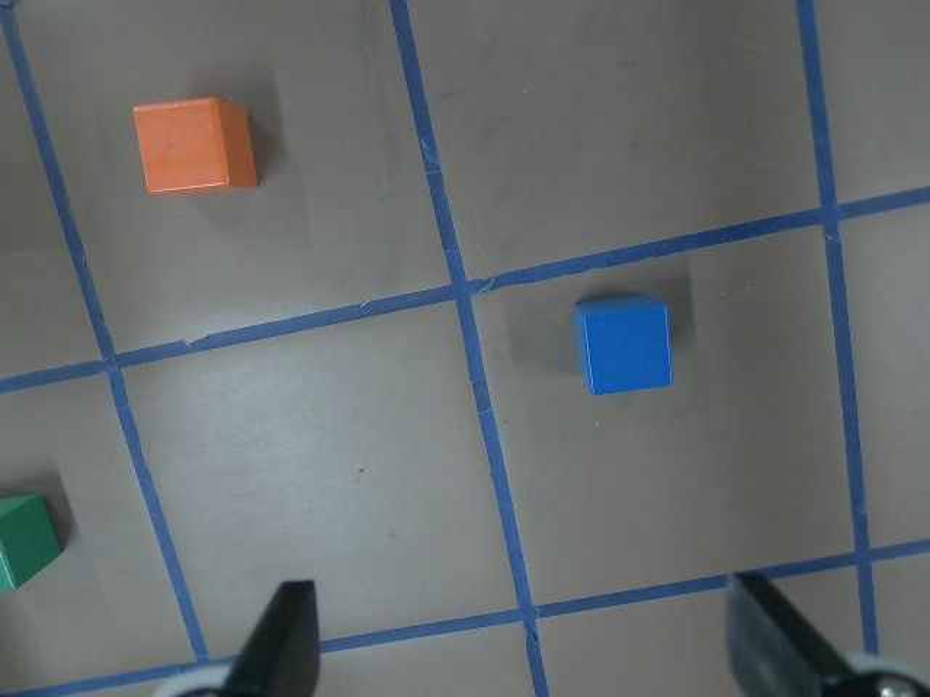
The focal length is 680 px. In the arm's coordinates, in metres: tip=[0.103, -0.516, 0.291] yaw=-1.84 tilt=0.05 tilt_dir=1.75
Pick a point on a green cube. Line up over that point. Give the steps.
Green cube: pixel (31, 548)
Where the gripper would land: (506, 376)
Offset right in the picture ≈ -0.329 m
Offset up in the picture ≈ -0.113 m
Picture right, in the arm's axes = (cos(yaw), sin(yaw)) = (cos(-1.84), sin(-1.84)) = (-0.266, -0.964)
Picture up, in the arm's axes = (-sin(yaw), cos(yaw)) = (0.964, -0.266)
Move = offset right × picture right + offset up × picture up = -0.329 × (-0.266, -0.964) + (-0.113) × (0.964, -0.266) = (-0.021, 0.347) m
Goal = tip + move = (0.103, -0.516) + (-0.021, 0.347) = (0.082, -0.169) m
Length of the move = √((-0.021)² + 0.347²) = 0.348 m
Lined up before the move (within 0.02 m)? 0.348 ≥ 0.02, so no
